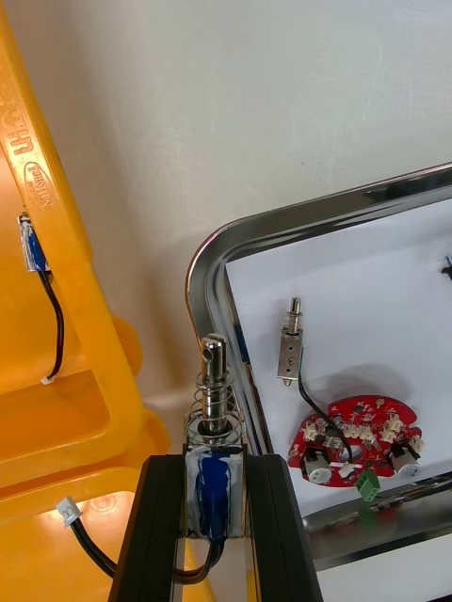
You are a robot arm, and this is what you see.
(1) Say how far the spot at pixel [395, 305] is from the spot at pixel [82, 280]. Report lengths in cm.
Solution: 19.7 centimeters
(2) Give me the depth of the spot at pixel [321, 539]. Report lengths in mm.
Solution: 273 millimeters
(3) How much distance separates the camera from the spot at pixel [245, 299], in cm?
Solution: 23.2 centimeters
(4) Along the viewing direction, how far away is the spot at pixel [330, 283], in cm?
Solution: 23.5 centimeters
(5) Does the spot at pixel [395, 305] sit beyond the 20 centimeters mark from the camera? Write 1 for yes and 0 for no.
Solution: 1
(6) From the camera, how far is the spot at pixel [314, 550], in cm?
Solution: 26.7 centimeters
